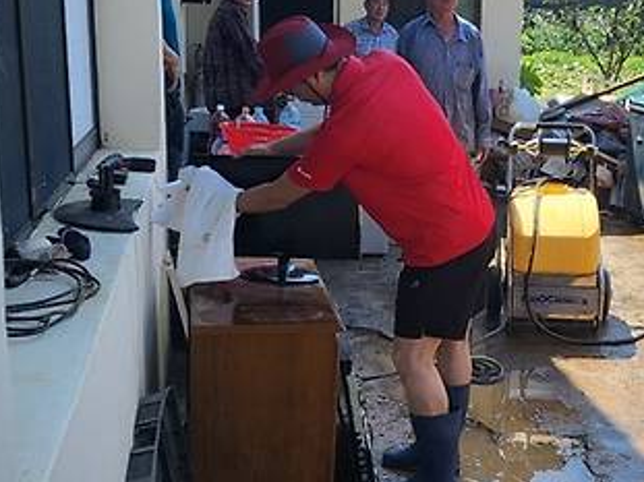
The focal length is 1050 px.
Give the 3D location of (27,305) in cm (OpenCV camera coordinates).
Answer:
(-62, 14, 232)

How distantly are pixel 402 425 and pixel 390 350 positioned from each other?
3.09 ft

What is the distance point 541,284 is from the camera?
559 cm

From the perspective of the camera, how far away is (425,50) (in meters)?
5.71

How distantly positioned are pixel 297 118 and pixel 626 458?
3.16 meters

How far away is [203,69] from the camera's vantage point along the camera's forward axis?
625 centimetres

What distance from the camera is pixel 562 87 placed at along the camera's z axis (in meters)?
17.4

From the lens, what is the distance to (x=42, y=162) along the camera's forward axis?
3.07 meters

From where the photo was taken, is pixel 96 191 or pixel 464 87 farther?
pixel 464 87

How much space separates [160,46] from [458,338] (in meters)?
1.72

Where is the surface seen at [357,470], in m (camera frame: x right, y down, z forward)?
(0.13, 0.83, 3.80)

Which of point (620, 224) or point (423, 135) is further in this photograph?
point (620, 224)

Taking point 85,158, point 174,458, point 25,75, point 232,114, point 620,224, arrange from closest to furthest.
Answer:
point 25,75
point 174,458
point 85,158
point 232,114
point 620,224

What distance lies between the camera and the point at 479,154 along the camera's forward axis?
5.99 m

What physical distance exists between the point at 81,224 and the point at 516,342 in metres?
3.15

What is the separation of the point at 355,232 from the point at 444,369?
2.16 feet

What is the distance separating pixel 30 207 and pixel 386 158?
45.2 inches

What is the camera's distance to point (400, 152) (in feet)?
11.3

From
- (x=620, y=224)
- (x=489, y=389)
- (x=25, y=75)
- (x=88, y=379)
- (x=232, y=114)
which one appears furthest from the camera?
(x=620, y=224)

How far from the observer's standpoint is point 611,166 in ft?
28.1

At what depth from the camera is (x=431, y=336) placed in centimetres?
376

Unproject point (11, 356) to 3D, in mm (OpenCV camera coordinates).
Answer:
(-592, 223, 2099)

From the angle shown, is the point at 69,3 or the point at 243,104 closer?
the point at 69,3
